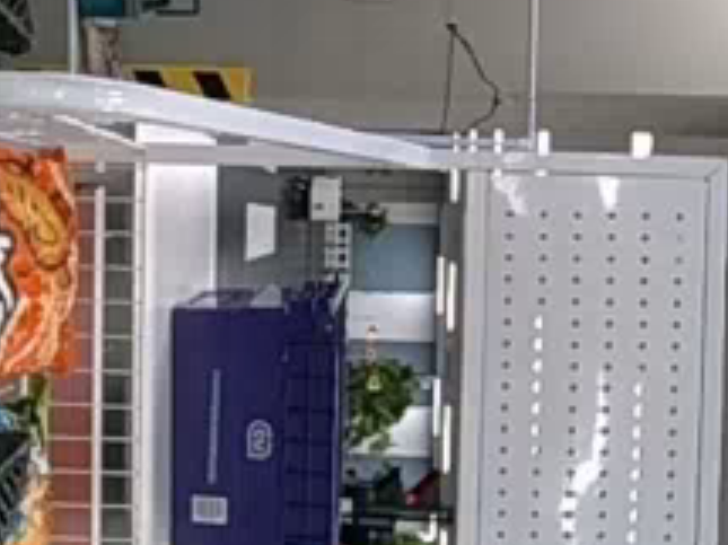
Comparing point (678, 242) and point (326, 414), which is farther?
point (326, 414)

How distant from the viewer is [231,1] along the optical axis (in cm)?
219.9

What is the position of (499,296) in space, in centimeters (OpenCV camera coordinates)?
(9.9, 1.7, 55.2)

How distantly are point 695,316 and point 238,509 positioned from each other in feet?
3.596

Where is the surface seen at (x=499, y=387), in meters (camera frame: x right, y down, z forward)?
(0.100, 0.086, 0.559)

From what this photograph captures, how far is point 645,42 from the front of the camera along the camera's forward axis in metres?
2.164

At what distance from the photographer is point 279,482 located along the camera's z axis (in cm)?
142.2

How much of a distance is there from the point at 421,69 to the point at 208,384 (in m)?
1.239

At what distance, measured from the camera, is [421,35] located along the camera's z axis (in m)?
2.191

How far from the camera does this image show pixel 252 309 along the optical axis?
140.0 centimetres

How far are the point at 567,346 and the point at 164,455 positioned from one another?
107.1 cm

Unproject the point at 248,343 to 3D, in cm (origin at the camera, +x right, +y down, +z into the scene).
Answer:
(-22.3, 13.6, 140.7)

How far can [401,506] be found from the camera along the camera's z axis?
22.465ft

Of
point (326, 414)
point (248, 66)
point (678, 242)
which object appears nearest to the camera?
point (678, 242)

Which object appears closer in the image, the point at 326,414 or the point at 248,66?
the point at 326,414

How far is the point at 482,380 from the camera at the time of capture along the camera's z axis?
55.7 centimetres

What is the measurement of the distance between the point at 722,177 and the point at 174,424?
1159 mm

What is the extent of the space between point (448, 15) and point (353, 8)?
0.285 m

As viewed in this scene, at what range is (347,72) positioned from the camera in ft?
7.266

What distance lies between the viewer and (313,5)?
7.173 feet

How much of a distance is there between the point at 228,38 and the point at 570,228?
1.897 m

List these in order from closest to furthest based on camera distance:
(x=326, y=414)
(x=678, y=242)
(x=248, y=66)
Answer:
1. (x=678, y=242)
2. (x=326, y=414)
3. (x=248, y=66)
